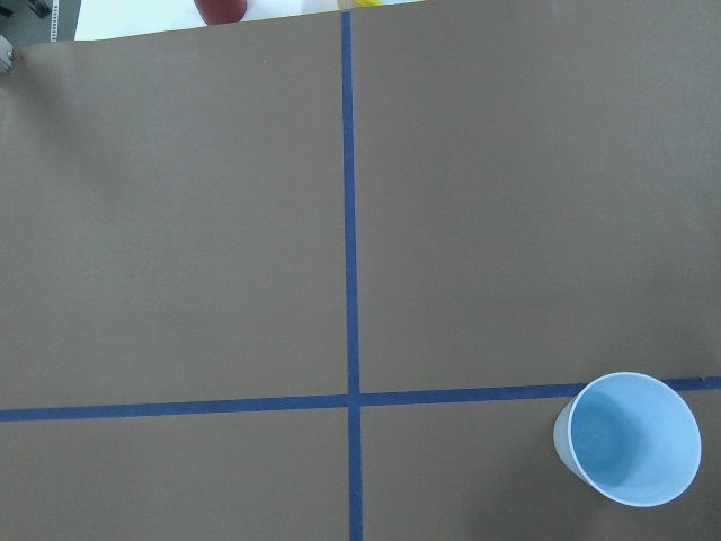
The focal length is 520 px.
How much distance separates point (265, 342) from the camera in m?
0.45

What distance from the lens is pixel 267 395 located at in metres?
0.43

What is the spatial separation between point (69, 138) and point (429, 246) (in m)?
0.39

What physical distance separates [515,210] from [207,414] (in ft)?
1.03

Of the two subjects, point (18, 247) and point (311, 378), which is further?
point (18, 247)

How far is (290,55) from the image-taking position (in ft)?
1.77

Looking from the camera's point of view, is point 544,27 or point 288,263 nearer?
point 288,263

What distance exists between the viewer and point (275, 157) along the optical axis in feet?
1.66

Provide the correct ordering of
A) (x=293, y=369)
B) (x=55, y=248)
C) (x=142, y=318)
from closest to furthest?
(x=293, y=369) < (x=142, y=318) < (x=55, y=248)

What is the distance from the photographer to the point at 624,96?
0.48m

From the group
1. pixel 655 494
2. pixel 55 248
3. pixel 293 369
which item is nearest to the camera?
pixel 655 494

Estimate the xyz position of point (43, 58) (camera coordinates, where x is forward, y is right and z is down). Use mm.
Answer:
(575, -351, -238)

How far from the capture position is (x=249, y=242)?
0.48m

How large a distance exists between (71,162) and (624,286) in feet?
1.75

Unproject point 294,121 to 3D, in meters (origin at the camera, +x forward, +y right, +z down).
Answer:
(0.515, -0.065, -0.150)

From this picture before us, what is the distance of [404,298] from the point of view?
1.463 ft

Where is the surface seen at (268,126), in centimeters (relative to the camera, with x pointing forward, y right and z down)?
(51.7, -9.1, -14.5)

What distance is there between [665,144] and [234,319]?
0.41 metres

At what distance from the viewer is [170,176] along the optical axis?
1.676 ft

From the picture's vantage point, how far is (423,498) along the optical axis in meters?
0.39

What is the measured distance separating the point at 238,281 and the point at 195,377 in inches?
3.53

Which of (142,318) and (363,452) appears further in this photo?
(142,318)

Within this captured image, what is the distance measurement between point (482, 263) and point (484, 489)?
0.591ft
